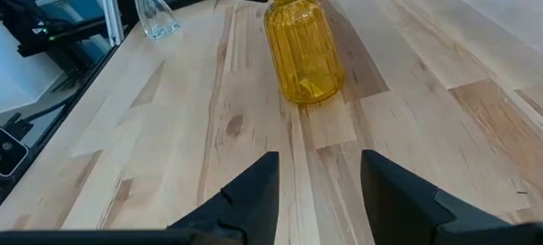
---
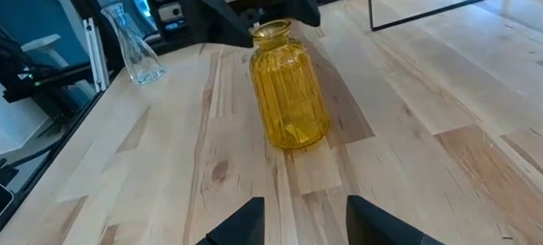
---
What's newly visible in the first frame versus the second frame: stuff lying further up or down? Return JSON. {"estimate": "down"}
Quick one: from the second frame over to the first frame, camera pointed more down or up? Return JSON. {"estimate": "down"}
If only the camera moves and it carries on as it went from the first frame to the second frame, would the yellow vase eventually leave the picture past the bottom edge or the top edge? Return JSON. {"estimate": "the bottom edge"}
